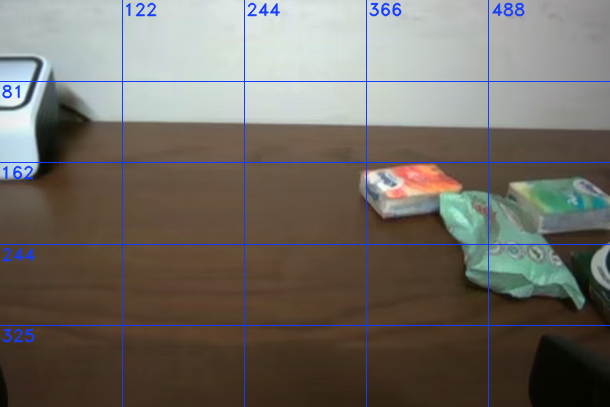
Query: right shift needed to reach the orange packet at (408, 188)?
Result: Yes.
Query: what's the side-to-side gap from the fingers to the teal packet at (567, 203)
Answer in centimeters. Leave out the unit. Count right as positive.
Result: +25.4
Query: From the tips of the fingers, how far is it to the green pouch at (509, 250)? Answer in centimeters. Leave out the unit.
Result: 31.4
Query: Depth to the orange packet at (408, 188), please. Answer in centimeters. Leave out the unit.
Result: 44.3
